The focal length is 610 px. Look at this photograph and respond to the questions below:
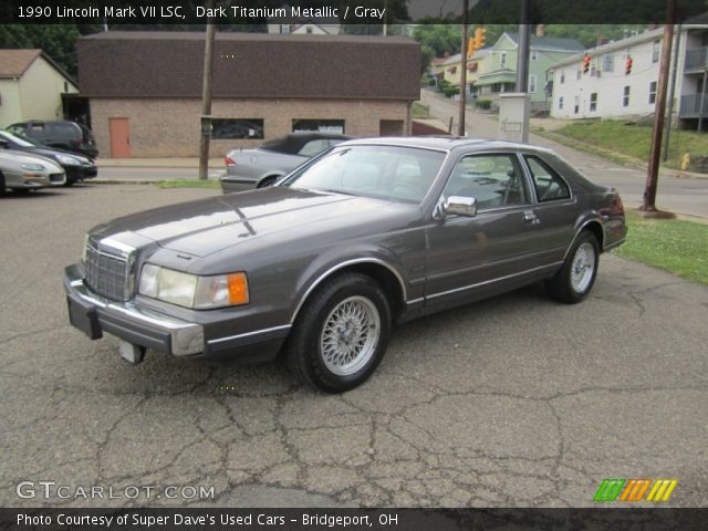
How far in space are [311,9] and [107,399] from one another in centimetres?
3680

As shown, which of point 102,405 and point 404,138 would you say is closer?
point 102,405

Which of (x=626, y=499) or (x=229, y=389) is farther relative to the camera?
(x=229, y=389)

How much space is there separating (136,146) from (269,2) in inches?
691

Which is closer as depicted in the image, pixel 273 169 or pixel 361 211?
pixel 361 211

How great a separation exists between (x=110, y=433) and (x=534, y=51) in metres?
69.3

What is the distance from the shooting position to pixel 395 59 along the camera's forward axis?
30.9 metres

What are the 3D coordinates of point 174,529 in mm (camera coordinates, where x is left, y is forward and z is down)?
(757, 2570, 1111)

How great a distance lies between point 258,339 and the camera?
332cm

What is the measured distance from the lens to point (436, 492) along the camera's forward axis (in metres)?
2.84

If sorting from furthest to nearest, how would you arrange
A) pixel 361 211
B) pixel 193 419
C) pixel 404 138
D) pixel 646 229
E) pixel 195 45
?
pixel 195 45, pixel 646 229, pixel 404 138, pixel 361 211, pixel 193 419

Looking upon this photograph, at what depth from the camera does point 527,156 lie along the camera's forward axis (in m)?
5.32

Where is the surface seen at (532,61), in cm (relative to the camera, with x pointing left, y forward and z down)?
(-1923, 6569, -2197)

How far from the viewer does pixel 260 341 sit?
334cm

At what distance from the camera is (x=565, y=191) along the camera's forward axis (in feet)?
18.5

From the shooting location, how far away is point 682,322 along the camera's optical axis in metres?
5.37

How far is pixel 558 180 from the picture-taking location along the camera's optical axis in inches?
220

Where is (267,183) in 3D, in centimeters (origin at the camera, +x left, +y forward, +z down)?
(151, 1060, -143)

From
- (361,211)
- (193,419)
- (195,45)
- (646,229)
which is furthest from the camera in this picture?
(195,45)

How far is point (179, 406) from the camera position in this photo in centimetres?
357

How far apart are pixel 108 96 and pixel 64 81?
12009 millimetres

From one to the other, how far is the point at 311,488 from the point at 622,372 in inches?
99.0

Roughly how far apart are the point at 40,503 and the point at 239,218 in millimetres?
1938
